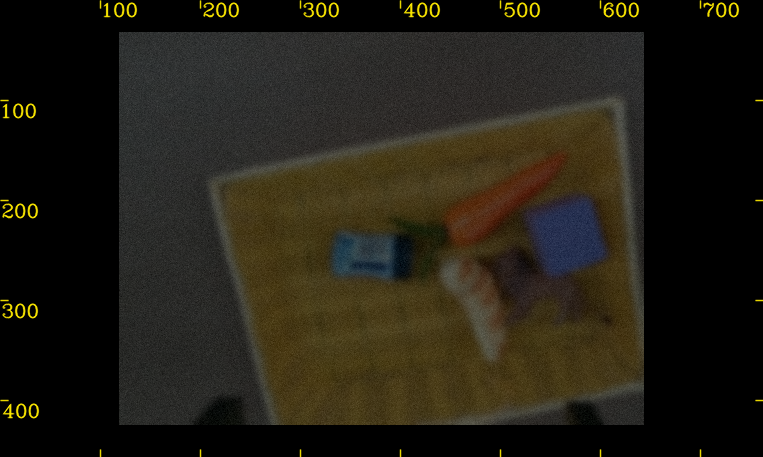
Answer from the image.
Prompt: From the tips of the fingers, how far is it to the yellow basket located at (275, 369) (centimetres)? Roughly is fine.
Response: Approx. 44 cm

